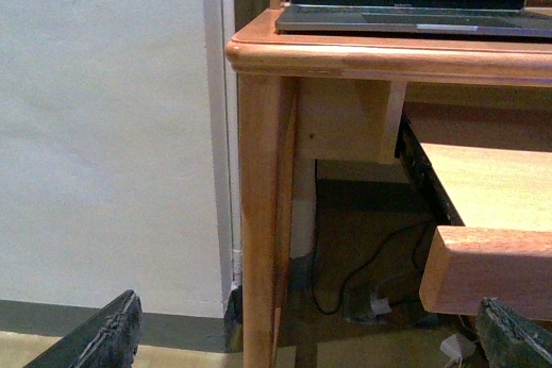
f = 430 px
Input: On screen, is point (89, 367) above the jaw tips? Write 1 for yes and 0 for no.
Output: 0.
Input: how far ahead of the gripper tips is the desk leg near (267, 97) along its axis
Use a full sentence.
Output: Looking down the gripper's axis, the fingertips are behind the desk leg near (267, 97) by 30.0 cm.
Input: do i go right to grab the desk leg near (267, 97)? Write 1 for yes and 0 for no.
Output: 0
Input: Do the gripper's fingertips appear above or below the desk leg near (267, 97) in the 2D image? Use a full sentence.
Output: In the 2D image, the gripper's fingertips are below the desk leg near (267, 97).
